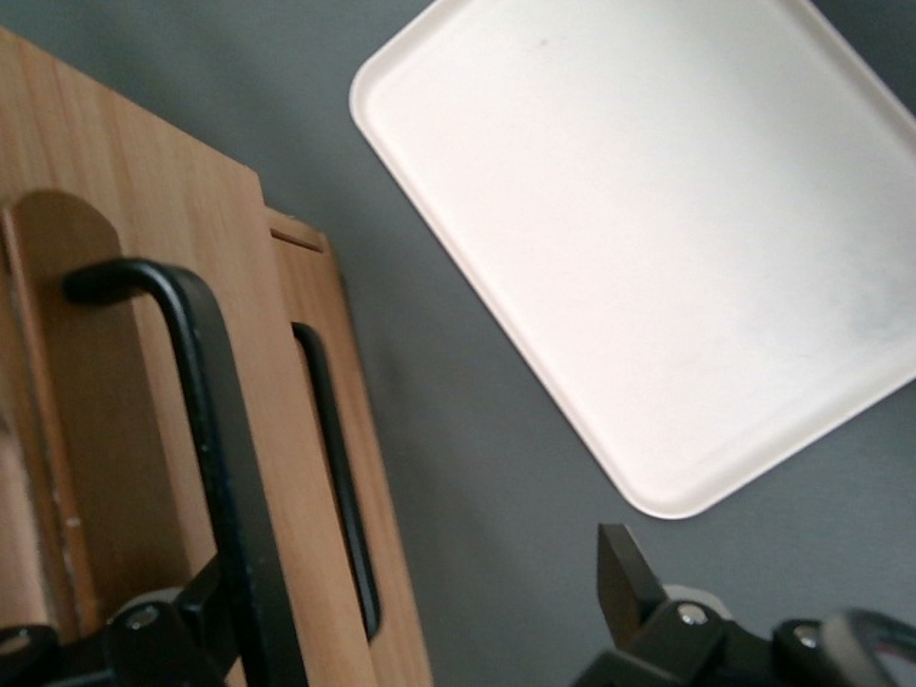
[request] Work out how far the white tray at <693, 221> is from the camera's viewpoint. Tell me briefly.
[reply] 14.1 inches.
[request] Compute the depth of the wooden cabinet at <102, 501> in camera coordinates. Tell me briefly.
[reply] Roughly 5.2 inches from the viewpoint.
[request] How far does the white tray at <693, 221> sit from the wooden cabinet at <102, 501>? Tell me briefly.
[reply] Roughly 13.7 inches in a straight line.
